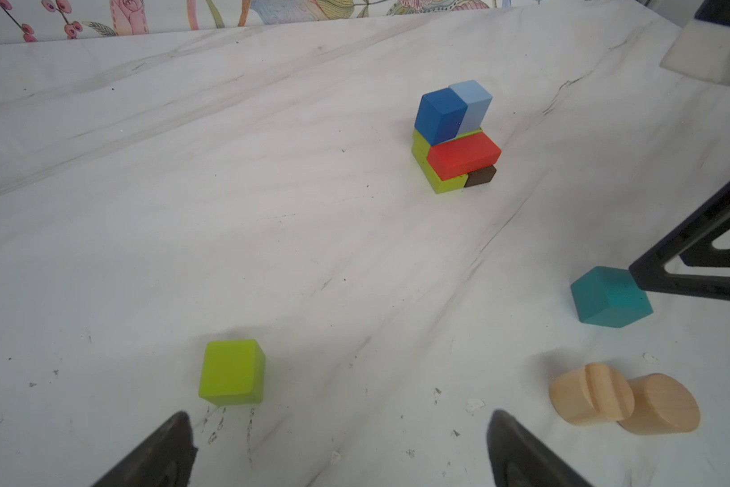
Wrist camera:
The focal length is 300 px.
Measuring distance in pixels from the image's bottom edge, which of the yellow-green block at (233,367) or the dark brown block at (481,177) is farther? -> the dark brown block
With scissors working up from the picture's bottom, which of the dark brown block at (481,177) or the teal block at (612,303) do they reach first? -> the teal block
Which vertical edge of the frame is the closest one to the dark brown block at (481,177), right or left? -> right
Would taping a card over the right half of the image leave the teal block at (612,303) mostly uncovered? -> no
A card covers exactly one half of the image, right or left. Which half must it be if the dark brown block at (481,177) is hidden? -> right
